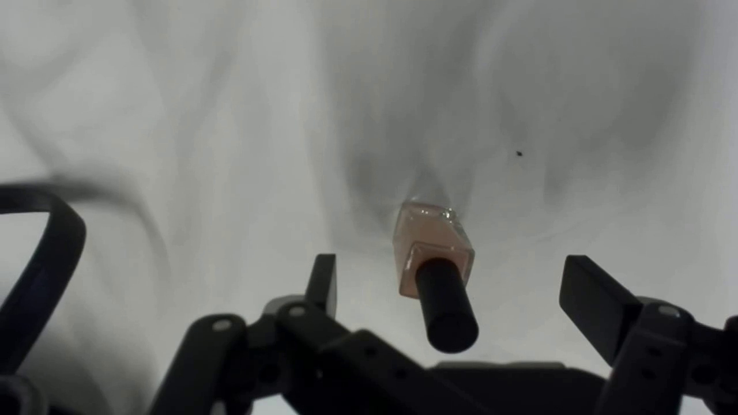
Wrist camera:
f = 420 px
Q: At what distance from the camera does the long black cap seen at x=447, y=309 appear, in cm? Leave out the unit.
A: 14
